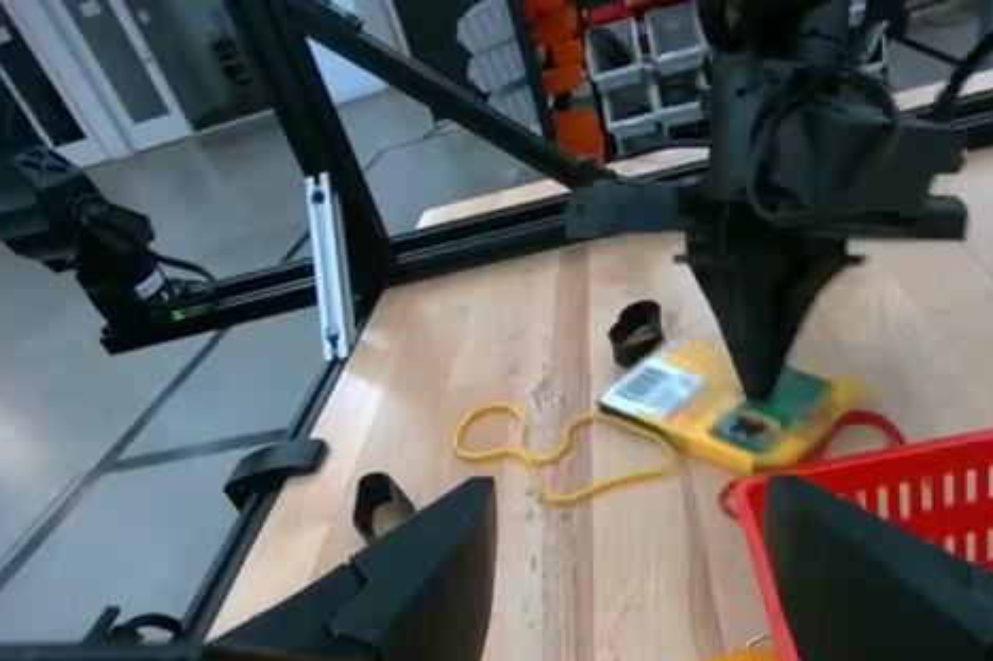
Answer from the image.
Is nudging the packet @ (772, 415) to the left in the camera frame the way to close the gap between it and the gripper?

Yes.

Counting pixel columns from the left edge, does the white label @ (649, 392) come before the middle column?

No.

